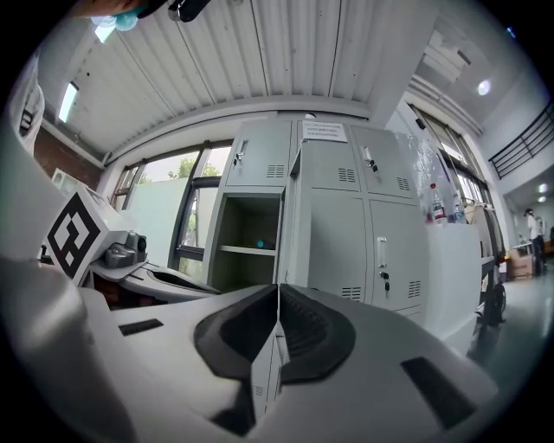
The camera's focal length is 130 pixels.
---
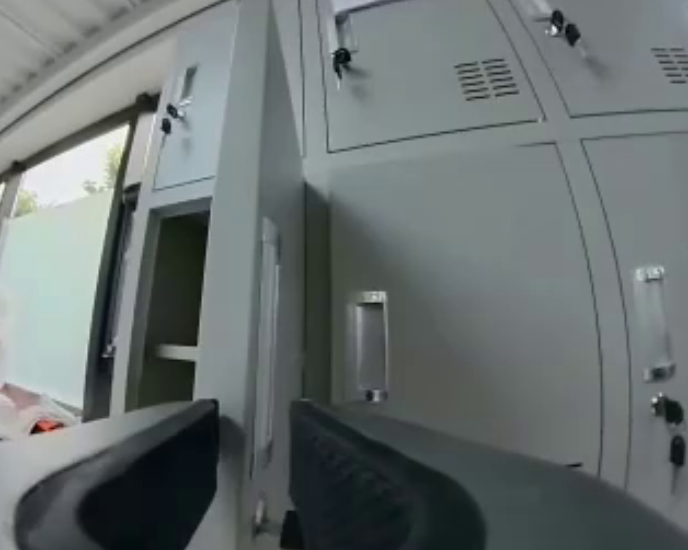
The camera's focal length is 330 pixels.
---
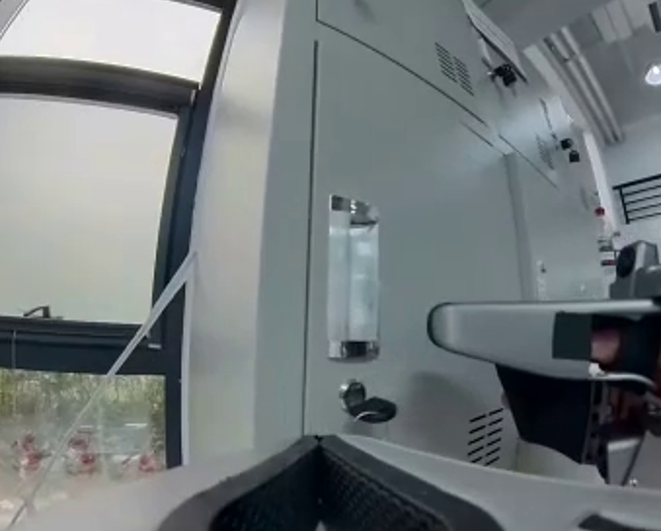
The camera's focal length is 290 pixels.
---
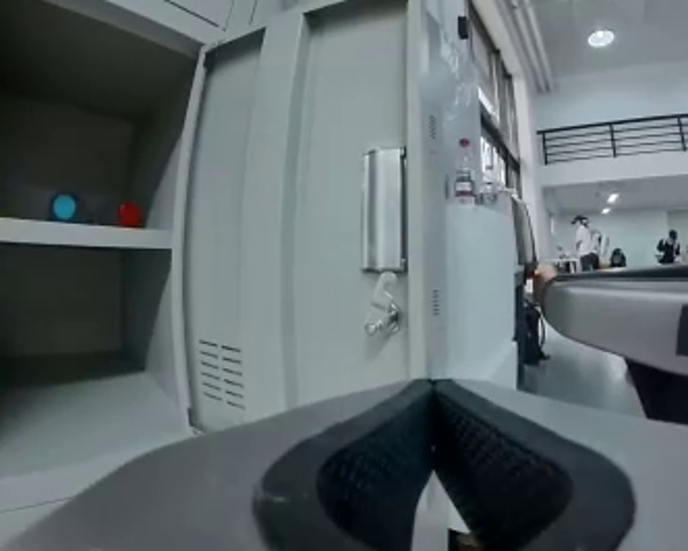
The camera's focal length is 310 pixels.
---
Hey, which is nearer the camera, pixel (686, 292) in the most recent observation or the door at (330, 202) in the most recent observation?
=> Pixel (686, 292) in the most recent observation
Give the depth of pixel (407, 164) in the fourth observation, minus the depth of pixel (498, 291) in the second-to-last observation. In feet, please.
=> -0.3 feet
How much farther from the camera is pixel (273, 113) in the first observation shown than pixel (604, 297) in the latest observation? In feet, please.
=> 3.9 feet
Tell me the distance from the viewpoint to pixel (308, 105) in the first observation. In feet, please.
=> 3.9 feet
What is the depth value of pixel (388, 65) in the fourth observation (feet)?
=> 0.7 feet
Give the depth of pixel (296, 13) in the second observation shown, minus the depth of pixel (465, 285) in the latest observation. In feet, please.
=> -1.1 feet
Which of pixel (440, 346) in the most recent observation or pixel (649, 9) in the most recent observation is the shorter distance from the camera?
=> Pixel (440, 346) in the most recent observation
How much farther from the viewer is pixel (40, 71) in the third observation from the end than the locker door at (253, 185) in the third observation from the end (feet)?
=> 4.1 feet
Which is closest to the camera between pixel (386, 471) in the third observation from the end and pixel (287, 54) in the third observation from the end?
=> Pixel (386, 471) in the third observation from the end
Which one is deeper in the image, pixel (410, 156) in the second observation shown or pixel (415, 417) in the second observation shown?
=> Pixel (410, 156) in the second observation shown
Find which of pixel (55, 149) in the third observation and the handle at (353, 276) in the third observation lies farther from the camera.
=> Pixel (55, 149) in the third observation
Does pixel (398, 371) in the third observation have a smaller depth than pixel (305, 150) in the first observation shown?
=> Yes
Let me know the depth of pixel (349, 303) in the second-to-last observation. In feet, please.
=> 0.6 feet
